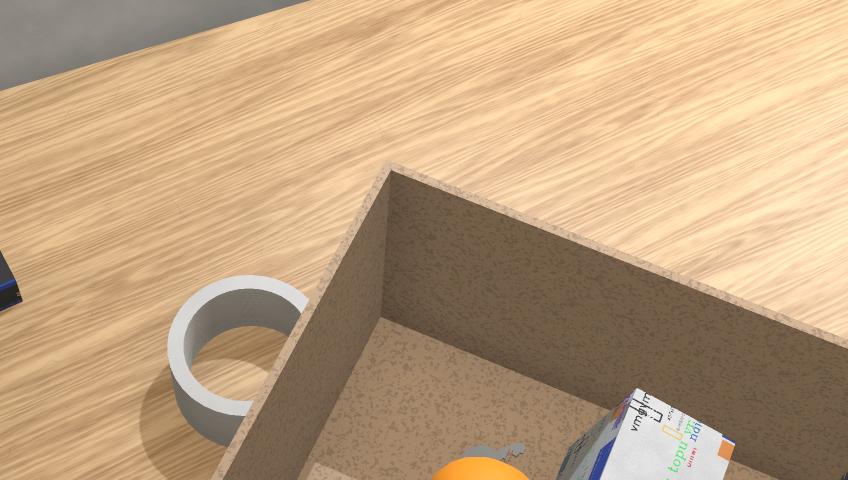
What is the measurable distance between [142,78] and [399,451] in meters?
0.334

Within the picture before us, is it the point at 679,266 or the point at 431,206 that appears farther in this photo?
the point at 679,266

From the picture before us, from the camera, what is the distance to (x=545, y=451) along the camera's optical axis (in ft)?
3.092

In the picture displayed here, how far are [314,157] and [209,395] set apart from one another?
217 millimetres

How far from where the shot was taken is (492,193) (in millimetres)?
1044

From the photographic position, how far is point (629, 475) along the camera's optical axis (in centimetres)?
81.5

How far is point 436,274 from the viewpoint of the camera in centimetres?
91.3

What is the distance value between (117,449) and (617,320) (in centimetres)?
31.2

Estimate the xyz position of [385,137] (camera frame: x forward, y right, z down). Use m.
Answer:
(1.063, -0.027, -0.071)

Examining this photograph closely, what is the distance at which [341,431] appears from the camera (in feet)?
3.089

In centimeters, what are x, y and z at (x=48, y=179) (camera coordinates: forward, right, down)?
(102.9, -25.1, -4.0)

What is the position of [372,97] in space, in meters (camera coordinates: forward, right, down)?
(1.080, -0.036, -0.100)

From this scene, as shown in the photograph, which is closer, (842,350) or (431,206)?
(842,350)

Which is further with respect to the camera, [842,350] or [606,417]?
[606,417]

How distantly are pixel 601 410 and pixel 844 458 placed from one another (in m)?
0.151

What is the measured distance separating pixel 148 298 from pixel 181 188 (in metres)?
0.086

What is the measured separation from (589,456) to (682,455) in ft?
0.189

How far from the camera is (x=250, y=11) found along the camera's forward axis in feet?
3.627

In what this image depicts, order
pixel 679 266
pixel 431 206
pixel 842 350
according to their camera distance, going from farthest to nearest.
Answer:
1. pixel 679 266
2. pixel 431 206
3. pixel 842 350

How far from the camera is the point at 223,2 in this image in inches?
42.73

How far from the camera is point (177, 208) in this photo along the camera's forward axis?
1023mm

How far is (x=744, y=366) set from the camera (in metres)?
0.855

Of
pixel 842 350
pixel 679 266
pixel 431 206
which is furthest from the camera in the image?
pixel 679 266
